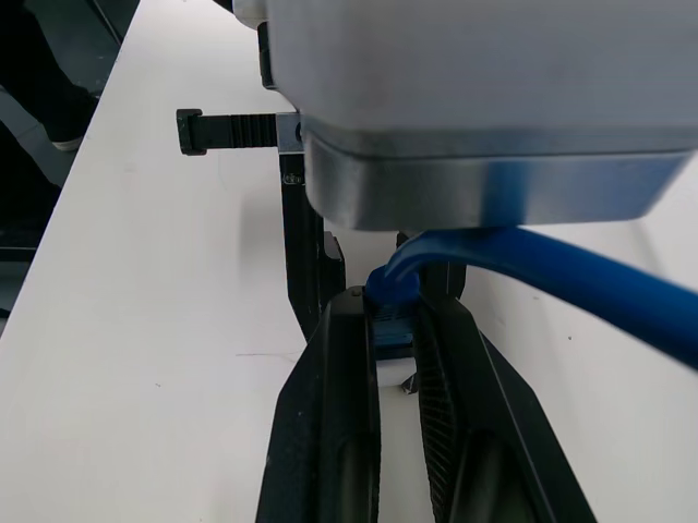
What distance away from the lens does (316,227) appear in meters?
0.11

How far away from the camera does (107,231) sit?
16.2cm

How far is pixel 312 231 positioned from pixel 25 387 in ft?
0.35

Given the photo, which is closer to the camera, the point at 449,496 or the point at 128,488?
the point at 449,496

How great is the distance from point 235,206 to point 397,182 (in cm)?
12.4

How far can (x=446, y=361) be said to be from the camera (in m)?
0.07

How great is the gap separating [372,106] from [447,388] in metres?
0.04

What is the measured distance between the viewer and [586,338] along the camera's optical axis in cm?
15.0

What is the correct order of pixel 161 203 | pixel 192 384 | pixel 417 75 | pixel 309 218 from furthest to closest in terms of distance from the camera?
pixel 161 203 > pixel 192 384 > pixel 309 218 > pixel 417 75

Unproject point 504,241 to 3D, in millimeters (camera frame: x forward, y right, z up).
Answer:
(55, 20, 3)

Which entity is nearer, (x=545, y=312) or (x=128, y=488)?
(x=128, y=488)

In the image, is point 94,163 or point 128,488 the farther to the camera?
point 94,163

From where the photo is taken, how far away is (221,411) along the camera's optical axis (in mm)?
133

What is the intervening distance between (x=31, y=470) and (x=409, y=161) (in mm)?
141

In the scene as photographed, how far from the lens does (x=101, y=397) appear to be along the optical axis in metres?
0.13

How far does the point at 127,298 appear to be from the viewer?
150mm

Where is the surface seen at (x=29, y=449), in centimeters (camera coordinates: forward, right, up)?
(12.6, -9.3, -5.5)

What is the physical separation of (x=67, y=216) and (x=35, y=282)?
1.11 inches

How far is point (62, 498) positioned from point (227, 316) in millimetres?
68

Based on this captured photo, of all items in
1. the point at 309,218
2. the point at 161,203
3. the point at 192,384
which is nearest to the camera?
the point at 309,218

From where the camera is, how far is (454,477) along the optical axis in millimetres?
62

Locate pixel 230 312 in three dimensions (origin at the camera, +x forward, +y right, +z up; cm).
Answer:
(14.8, -3.9, -1.7)

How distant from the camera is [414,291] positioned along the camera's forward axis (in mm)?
85
